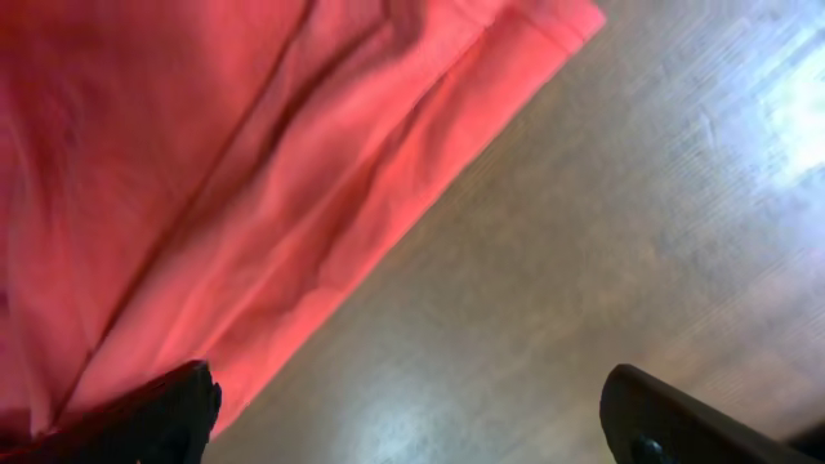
Is the separation between the red fabric located at column 239, row 134 and the tool tip below 9.6 cm?
no
